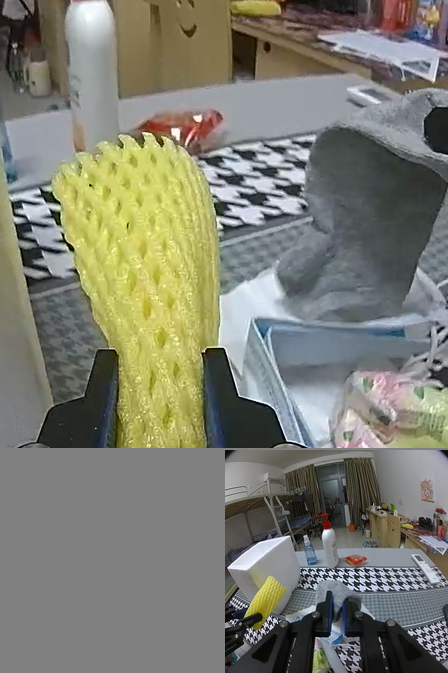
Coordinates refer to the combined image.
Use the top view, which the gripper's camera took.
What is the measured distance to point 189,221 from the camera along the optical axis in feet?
0.45

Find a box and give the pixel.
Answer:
[279,359]

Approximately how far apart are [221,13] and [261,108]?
25.49 inches

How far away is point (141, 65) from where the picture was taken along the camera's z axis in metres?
1.83

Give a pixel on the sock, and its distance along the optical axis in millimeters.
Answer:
(365,209), 219 millimeters

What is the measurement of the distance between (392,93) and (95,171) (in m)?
0.62

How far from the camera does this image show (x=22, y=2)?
8.772ft

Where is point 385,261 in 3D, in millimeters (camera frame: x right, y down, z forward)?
(80, 18, 230)

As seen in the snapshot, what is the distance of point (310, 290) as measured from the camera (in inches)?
10.01

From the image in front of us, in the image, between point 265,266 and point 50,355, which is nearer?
point 50,355

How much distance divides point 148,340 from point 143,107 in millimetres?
461

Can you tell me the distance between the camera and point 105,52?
1.116 feet

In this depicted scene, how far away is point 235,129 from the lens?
1.625 ft

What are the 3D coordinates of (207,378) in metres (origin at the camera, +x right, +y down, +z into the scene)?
(-0.003, 0.035, 0.105)

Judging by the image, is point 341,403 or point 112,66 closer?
point 341,403

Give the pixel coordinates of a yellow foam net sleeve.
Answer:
(147, 256)

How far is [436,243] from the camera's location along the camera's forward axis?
1.164 feet

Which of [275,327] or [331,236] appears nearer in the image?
[275,327]

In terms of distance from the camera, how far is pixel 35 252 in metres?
0.31

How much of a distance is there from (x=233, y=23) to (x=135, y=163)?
3.394ft
